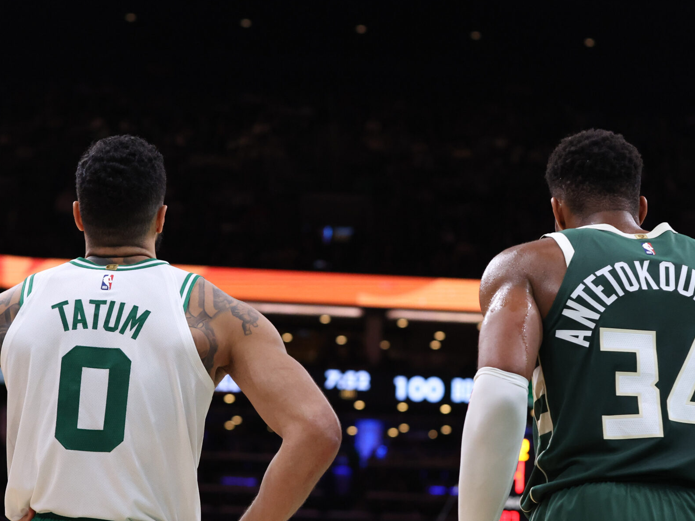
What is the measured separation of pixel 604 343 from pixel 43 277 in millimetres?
1524

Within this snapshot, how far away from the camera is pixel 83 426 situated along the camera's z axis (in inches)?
108

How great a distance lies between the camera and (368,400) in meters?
19.3

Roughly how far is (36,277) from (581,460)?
1.59m

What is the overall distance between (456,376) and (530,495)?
16.5 m

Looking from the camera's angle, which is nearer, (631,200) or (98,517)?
(98,517)

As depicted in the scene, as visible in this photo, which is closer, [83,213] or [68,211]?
[83,213]

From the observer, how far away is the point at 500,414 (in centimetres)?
281

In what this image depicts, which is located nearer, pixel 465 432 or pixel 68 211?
pixel 465 432

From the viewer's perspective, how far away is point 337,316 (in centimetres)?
2004

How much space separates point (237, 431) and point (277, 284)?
2.83 m

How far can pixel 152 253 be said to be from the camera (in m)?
3.08

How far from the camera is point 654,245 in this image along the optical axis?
3021mm

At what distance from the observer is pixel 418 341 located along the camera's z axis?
67.8 ft

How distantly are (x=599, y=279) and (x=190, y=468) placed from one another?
47.1 inches

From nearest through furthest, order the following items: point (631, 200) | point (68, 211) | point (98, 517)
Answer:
point (98, 517), point (631, 200), point (68, 211)

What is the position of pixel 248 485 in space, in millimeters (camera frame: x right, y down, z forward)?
(-1707, 3893, 18623)

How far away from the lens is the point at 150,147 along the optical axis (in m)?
3.06

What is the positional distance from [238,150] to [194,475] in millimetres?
19634

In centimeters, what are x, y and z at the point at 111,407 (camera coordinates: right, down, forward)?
(-60, 37, 275)

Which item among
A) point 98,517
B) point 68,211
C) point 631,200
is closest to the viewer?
point 98,517

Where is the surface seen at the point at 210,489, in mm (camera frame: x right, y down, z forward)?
(-2348, 3935, 18498)

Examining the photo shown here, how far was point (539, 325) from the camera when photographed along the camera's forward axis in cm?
291
